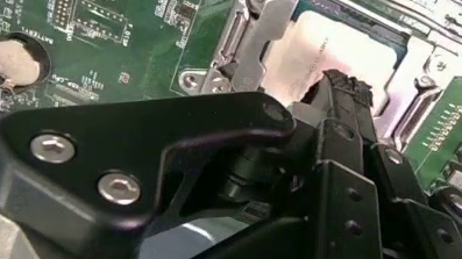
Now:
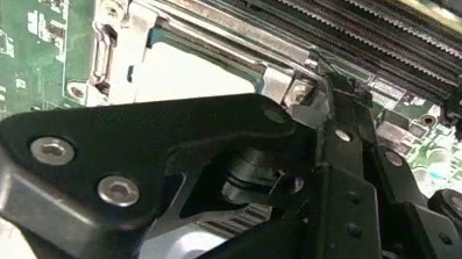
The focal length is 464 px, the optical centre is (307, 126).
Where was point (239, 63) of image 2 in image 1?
[384, 31]
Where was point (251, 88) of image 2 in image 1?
[393, 57]
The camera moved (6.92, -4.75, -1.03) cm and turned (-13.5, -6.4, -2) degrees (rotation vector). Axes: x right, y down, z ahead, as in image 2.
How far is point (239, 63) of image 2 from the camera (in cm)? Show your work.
Same point in image 1: (384, 31)
Lens distortion: small
Without the rotation = (384, 31) rotated by (13.5, 6.4, 2) degrees = (453, -91)
Shift in x = 453 - 239 = 214 px
Pixels from centre = 453 - 307 = 146 px
Depth = (focal length * move right - pixels from centre * move ahead) / shift = (464 * 6.92 - 146 * (-1.03)) / 214 = (3210.88 - (-150.38)) / 214 = 3361.26 / 214 = 15.7 cm
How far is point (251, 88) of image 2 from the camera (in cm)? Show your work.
Same point in image 1: (393, 57)
Lens distortion: small
Without the rotation = (393, 57) rotated by (13.5, 6.4, 2) degrees = (461, -61)
Shift in x = 461 - 251 = 210 px
Pixels from centre = 461 - 307 = 154 px
Depth = (focal length * move right - pixels from centre * move ahead) / shift = (464 * 6.92 - 154 * (-1.03)) / 210 = (3210.88 - (-158.62)) / 210 = 3369.5 / 210 = 16.0 cm
